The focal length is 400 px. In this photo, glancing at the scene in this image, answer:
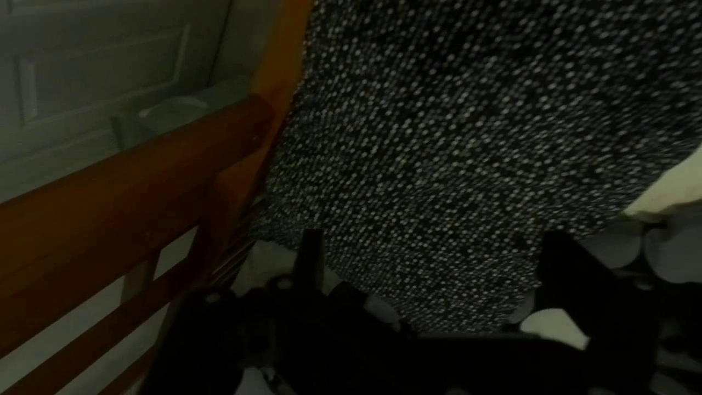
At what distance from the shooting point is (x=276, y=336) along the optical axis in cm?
11.5
